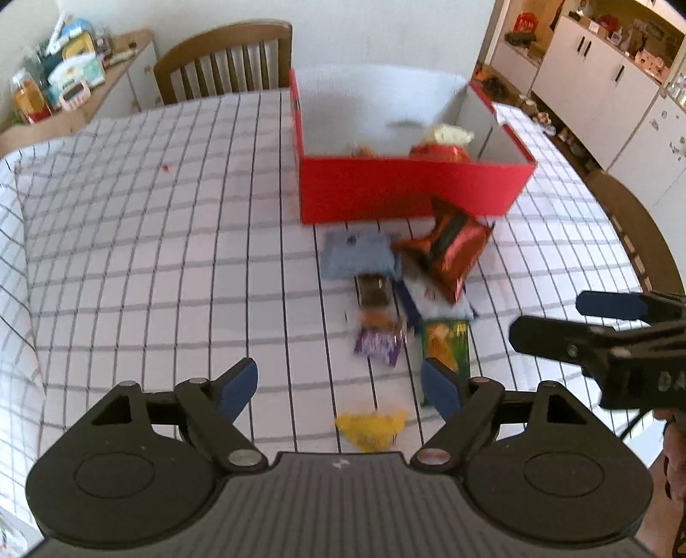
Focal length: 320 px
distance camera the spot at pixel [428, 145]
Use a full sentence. Seen from the camera, the spot at pixel [428, 145] lies at a depth of 38.5 centimeters.
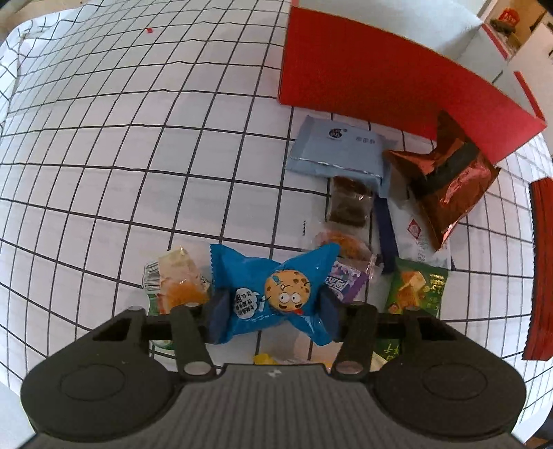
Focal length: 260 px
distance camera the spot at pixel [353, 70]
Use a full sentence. Seen from the camera, the spot at pixel [353, 70] lies at a depth of 16.5 centimeters.
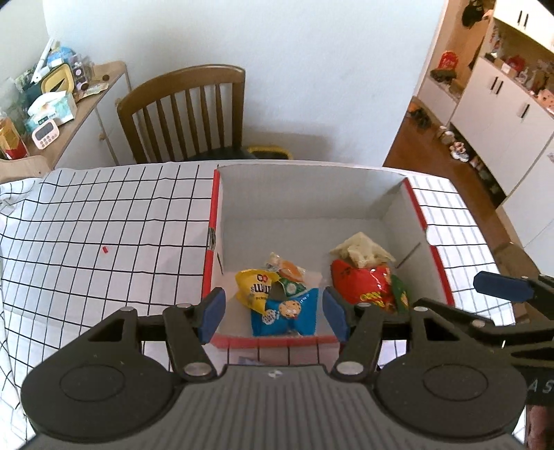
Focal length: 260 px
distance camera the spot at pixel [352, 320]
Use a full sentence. Seen from the camera, the spot at pixel [352, 320] lies at a depth of 9.2 centimeters.
